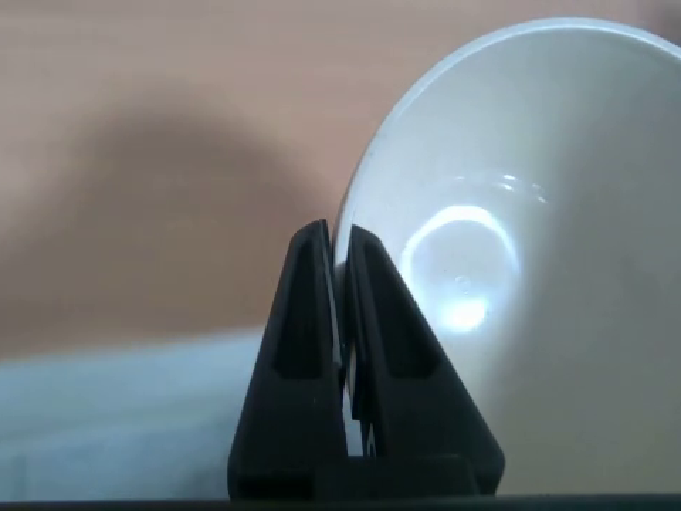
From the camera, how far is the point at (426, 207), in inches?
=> 6.2
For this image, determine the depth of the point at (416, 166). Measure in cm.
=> 14.4
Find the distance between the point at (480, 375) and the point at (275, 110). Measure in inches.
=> 7.3
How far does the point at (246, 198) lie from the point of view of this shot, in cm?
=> 23.3
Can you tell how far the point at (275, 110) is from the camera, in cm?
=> 27.1
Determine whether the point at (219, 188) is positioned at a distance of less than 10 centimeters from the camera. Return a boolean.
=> false
